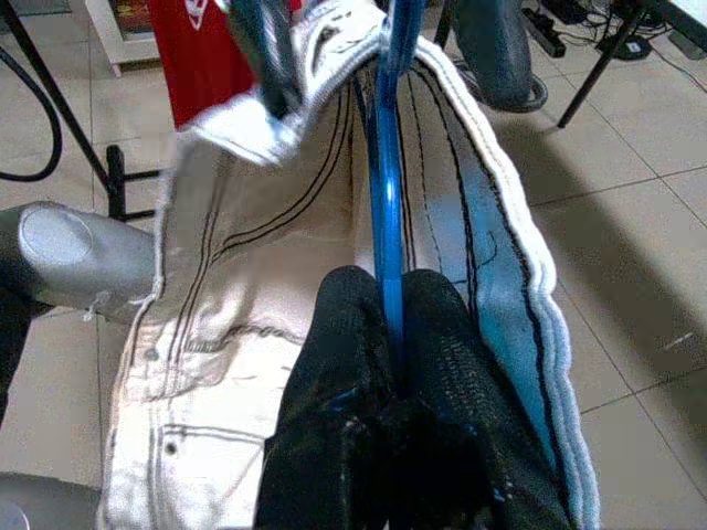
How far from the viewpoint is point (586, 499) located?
60mm

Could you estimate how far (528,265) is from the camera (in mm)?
70

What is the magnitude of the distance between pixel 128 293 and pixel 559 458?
1.399 feet

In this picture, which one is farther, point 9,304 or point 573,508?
point 9,304

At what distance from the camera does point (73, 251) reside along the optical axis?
0.374m

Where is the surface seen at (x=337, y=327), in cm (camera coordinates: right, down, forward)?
(-0.2, 1.0, 6.9)

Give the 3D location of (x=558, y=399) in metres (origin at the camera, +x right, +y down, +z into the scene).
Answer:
(0.029, 0.020, 0.063)

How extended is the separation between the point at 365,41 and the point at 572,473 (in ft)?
0.256

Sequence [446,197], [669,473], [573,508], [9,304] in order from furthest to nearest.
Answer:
[669,473], [9,304], [446,197], [573,508]

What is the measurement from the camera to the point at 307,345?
72mm

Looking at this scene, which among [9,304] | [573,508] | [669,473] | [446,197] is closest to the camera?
[573,508]

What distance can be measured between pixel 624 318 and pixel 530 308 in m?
1.136

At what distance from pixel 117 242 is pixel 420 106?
1.272 feet

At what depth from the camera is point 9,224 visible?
354 mm

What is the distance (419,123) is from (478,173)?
0.022m

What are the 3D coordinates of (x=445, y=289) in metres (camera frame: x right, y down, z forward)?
(0.016, 0.005, 0.077)

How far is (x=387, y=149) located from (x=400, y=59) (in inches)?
0.62

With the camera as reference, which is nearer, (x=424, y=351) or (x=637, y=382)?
(x=424, y=351)

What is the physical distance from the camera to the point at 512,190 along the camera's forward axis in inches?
2.97

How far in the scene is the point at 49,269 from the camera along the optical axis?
0.362 m

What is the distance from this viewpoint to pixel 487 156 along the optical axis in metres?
0.081

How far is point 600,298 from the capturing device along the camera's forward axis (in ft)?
3.431
